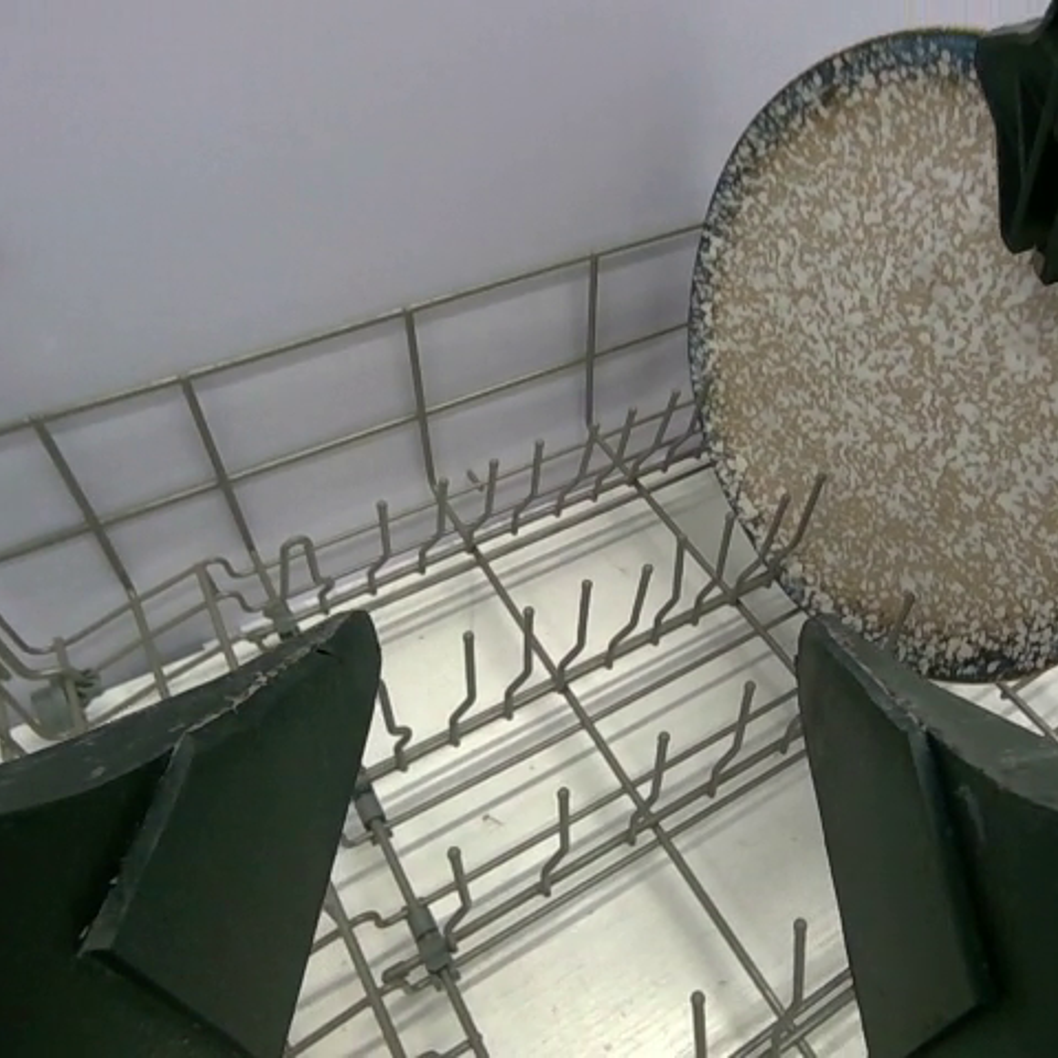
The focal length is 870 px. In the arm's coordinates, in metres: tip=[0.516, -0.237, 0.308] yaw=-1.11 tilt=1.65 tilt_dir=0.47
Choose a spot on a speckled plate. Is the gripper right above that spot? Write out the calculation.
Speckled plate: at (1006, 428)
Where the gripper would land: (568, 1056)
Offset right in the picture ≈ 0.165 m
Offset up in the picture ≈ 0.181 m
Picture right, in the arm's axes = (cos(yaw), sin(yaw)) = (cos(-1.11), sin(-1.11)) = (0.445, -0.896)
Picture up, in the arm's axes = (-sin(yaw), cos(yaw)) = (0.896, 0.445)
Move = offset right × picture right + offset up × picture up = 0.165 × (0.445, -0.896) + 0.181 × (0.896, 0.445) = (0.236, -0.067) m
Goal = tip + move = (0.516, -0.237) + (0.236, -0.067) = (0.752, -0.304) m
Distance to move = √(0.236² + (-0.067)²) = 0.245 m
Lined up (within 0.02 m)? 0.245 ≥ 0.02, so no
